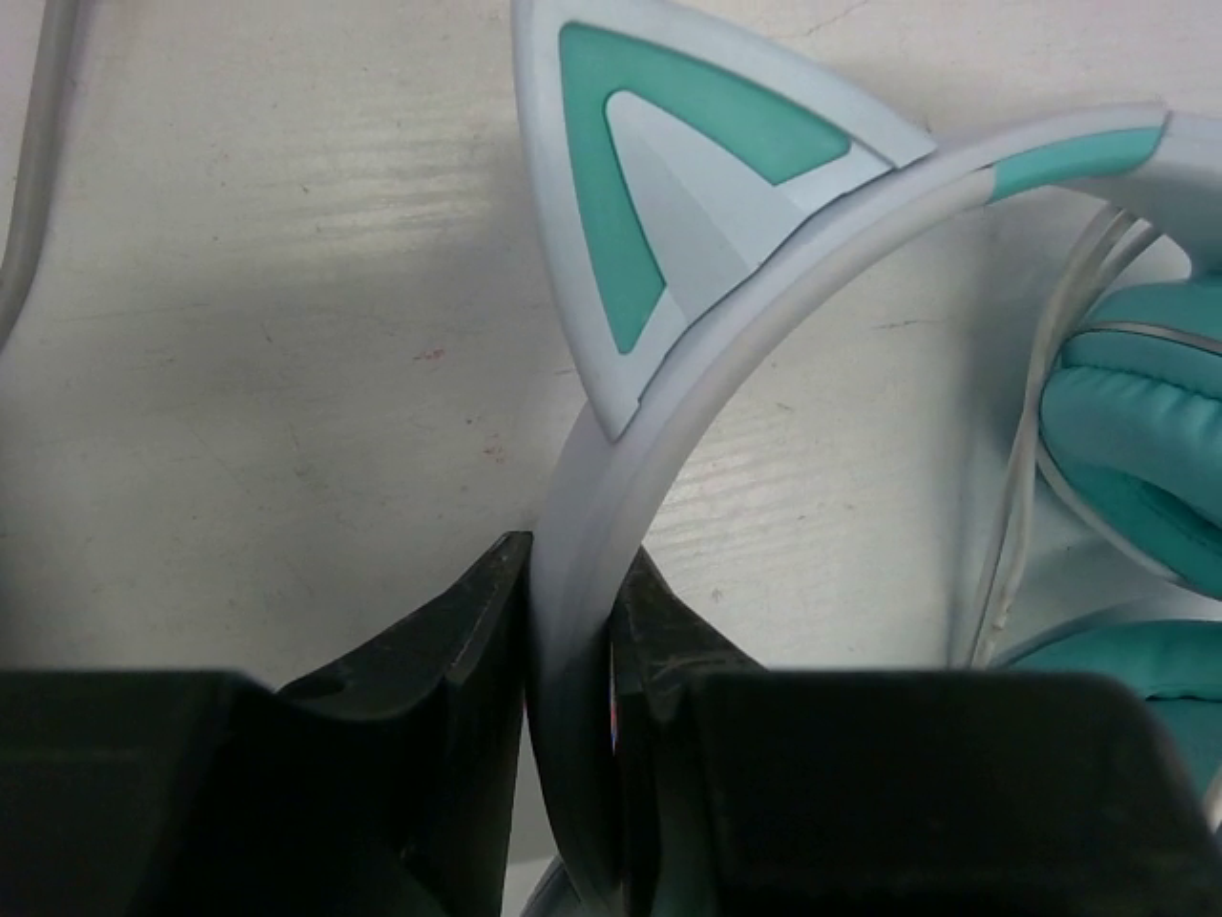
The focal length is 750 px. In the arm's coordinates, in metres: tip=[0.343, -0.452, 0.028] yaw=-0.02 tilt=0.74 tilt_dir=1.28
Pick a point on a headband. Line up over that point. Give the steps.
Headband: at (640, 430)
Spot straight below the gripper: (564, 542)
Gap right in the picture: about -0.004 m
Gap up in the picture: about 0.032 m
Picture right, in the arm's axes = (cos(yaw), sin(yaw)) = (cos(-0.02), sin(-0.02)) = (1.000, -0.020)
Picture up, in the arm's axes = (-sin(yaw), cos(yaw)) = (0.020, 1.000)
Move = gap right * picture right + gap up * picture up = -0.004 * (1.000, -0.020) + 0.032 * (0.020, 1.000) = (-0.003, 0.032) m
Target = tip + move = (0.343, -0.452) + (-0.003, 0.032) = (0.340, -0.420) m
Length of the move = sqrt((-0.003)^2 + 0.032^2) = 0.032 m
Lined up already (within 0.02 m)? 0.032 >= 0.02, so no
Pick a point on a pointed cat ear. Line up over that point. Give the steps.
Pointed cat ear: at (667, 170)
Spot straight below the gripper: (564, 542)
Gap right in the picture: about -0.002 m
Gap up in the picture: about 0.059 m
Picture right, in the arm's axes = (cos(yaw), sin(yaw)) = (cos(-0.02), sin(-0.02)) = (1.000, -0.020)
Picture up, in the arm's axes = (-sin(yaw), cos(yaw)) = (0.020, 1.000)
Move = gap right * picture right + gap up * picture up = -0.002 * (1.000, -0.020) + 0.059 * (0.020, 1.000) = (-0.001, 0.059) m
Target = tip + move = (0.343, -0.452) + (-0.001, 0.059) = (0.342, -0.393) m
Length of the move = sqrt((-0.001)^2 + 0.059^2) = 0.059 m
Lined up already (within 0.02 m)? 0.059 >= 0.02, so no
